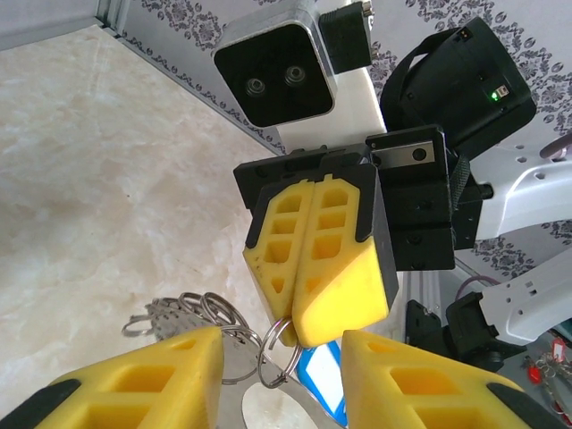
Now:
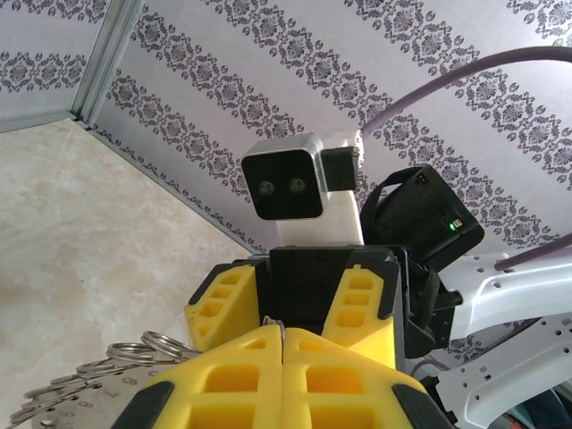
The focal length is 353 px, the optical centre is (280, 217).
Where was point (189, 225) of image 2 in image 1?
[229, 139]
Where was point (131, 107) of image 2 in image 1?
[159, 8]
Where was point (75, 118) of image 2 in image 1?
[102, 24]
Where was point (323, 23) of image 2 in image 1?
out of view
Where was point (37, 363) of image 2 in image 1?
[96, 271]
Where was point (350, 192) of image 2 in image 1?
moved
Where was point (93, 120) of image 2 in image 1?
[121, 26]
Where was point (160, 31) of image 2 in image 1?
out of view
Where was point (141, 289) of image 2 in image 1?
[185, 203]
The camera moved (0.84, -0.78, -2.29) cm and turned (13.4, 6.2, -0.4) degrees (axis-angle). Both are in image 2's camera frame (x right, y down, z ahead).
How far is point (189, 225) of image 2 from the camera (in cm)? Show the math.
Same point in image 1: (229, 139)
Lens distortion: small
Without the rotation = (229, 139) rotated by (-13.4, -6.2, 0.4) degrees = (191, 222)
Disparity in y = 222 − 225 = -3 px, too small to triangulate
Depth by eye ≈ 64.1 cm
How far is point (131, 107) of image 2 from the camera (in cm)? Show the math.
Same point in image 1: (159, 8)
Lens distortion: small
Without the rotation = (159, 8) rotated by (-13.4, -6.2, 0.4) degrees = (131, 101)
Disparity in y = 101 − 107 = -6 px, too small to triangulate
Depth by eye ≈ 72.0 cm
